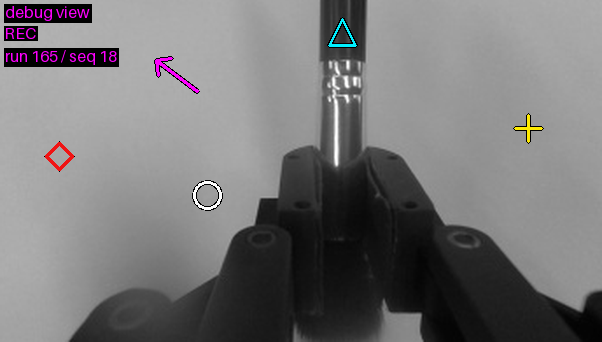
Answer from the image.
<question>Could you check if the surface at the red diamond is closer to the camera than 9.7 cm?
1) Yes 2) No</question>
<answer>2</answer>
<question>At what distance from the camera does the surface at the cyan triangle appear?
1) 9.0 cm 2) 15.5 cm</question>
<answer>1</answer>
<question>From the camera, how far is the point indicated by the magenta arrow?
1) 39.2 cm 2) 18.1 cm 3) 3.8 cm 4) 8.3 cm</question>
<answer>2</answer>
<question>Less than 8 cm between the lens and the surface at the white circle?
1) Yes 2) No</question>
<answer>2</answer>
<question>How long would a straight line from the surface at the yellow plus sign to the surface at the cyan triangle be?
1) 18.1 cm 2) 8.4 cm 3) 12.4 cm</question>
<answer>3</answer>
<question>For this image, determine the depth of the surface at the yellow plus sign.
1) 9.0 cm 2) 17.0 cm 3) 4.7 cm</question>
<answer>2</answer>
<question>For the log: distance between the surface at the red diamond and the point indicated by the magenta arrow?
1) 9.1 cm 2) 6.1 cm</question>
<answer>2</answer>
